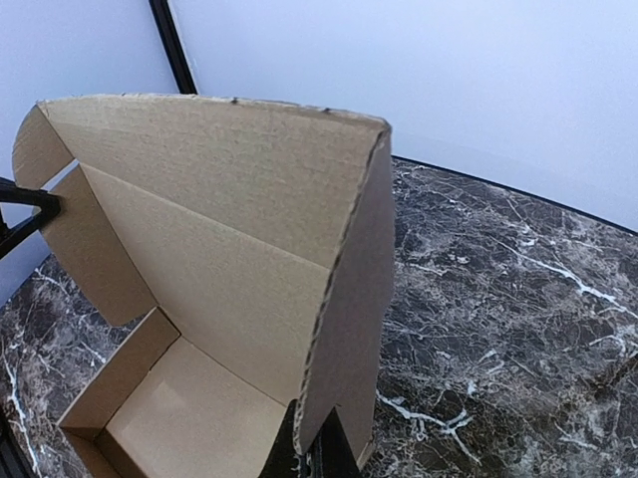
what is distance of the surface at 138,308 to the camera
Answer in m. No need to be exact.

Looks like 0.30 m.

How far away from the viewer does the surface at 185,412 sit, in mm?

It's about 311 mm away.

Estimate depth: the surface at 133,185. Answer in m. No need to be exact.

Its depth is about 0.16 m.

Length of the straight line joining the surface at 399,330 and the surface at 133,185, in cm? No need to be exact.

roughly 29 cm

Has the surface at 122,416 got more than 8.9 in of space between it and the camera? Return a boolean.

True

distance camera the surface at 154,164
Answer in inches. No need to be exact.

5 in, roughly.

